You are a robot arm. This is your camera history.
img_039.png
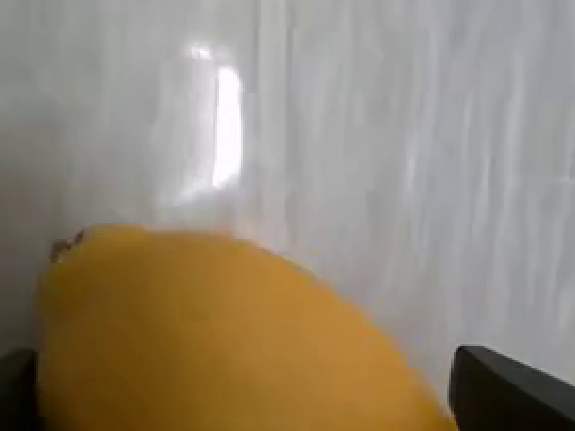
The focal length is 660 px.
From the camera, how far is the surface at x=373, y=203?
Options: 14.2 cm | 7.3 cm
14.2 cm
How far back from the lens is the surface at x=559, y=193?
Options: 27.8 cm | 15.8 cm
15.8 cm
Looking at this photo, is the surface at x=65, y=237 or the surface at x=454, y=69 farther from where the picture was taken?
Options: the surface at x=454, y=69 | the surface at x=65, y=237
the surface at x=454, y=69
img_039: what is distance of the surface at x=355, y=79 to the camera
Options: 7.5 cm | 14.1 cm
14.1 cm
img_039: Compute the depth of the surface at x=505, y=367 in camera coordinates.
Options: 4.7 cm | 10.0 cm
10.0 cm
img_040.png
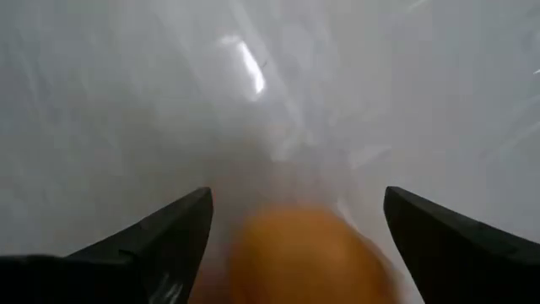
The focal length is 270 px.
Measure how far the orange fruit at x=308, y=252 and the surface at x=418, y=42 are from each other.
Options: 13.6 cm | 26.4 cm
13.6 cm
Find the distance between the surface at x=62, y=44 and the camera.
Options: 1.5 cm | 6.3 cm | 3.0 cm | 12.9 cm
12.9 cm
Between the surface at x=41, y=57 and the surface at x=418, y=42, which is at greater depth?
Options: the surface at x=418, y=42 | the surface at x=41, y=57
the surface at x=418, y=42
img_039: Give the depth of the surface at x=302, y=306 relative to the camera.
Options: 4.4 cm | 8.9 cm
8.9 cm
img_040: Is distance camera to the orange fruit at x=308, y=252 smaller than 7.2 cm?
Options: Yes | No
No
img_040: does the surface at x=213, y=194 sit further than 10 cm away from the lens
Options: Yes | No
Yes
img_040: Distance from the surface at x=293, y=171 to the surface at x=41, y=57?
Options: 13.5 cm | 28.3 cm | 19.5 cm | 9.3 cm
13.5 cm
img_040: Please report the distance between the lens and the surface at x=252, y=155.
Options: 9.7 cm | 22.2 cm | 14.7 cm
14.7 cm
